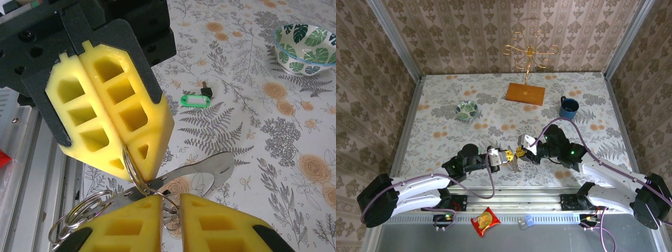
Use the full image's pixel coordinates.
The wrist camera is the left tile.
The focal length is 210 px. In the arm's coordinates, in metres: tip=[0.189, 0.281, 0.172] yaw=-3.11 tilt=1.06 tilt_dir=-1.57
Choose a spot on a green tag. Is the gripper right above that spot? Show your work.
Green tag: pixel (192, 100)
Spot straight below the gripper: (163, 244)
Offset right in the picture ≈ 0.047 m
Offset up in the picture ≈ 0.204 m
Picture right, in the arm's axes = (cos(yaw), sin(yaw)) = (cos(-3.11), sin(-3.11)) = (-1.000, -0.032)
Picture up, in the arm's axes = (-sin(yaw), cos(yaw)) = (0.032, -1.000)
Move = offset right × picture right + offset up × picture up = 0.047 × (-1.000, -0.032) + 0.204 × (0.032, -1.000) = (-0.040, -0.206) m
Goal = tip + move = (0.189, 0.281) + (-0.040, -0.206) = (0.149, 0.075) m
Distance to move = √((-0.040)² + (-0.206)²) = 0.210 m
Lined up (within 0.02 m)? 0.210 ≥ 0.02, so no
